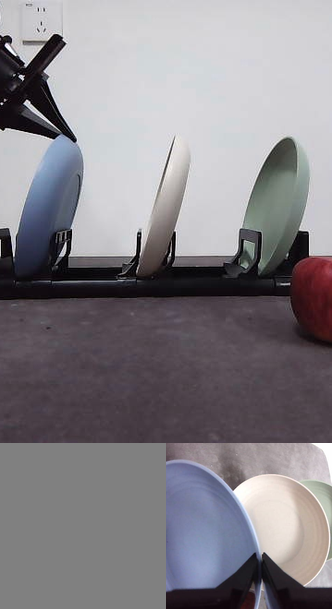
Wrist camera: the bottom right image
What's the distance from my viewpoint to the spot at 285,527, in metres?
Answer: Roughly 0.273 metres
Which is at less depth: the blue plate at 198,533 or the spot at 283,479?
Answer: The blue plate at 198,533
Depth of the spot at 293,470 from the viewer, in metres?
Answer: Roughly 0.570 metres
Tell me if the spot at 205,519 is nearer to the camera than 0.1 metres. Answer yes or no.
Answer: No
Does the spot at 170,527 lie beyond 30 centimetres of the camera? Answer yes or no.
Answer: No
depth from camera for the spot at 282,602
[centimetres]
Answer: Roughly 6.0 centimetres
